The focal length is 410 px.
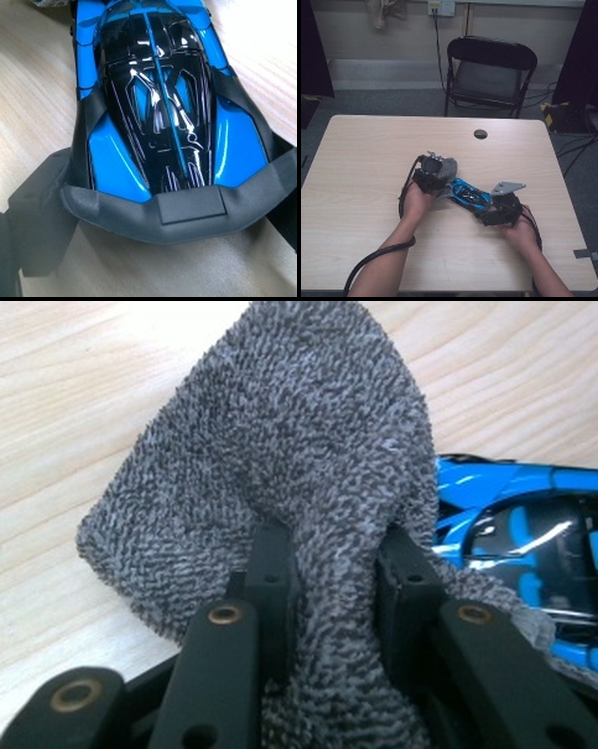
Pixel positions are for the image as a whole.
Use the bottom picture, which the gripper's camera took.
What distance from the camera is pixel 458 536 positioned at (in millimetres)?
120

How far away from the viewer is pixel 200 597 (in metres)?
0.092

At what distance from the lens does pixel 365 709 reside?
72 millimetres

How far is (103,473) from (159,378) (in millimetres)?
46

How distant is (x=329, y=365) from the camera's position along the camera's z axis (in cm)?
9.3

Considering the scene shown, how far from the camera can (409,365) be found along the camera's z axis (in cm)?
17.3

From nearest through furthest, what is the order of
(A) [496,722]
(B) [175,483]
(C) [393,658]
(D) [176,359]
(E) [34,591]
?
(A) [496,722] < (C) [393,658] < (B) [175,483] < (E) [34,591] < (D) [176,359]

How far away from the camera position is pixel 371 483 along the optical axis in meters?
0.086

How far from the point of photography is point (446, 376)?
172 millimetres

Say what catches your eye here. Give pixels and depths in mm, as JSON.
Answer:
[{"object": "soft grey cloth", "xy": [303, 449], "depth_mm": 92}]

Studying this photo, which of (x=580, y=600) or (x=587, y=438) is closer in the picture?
(x=580, y=600)

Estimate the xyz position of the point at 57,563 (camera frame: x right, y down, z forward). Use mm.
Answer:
(-79, 13, 130)

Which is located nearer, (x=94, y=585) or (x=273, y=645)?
(x=273, y=645)

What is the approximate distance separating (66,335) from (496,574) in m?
0.183

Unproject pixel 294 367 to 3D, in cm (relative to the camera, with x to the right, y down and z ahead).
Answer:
(-0.1, -3.6, 9.4)

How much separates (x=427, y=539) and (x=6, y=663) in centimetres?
12.5

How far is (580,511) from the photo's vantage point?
11.8 centimetres

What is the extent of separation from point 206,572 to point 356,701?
0.142 ft
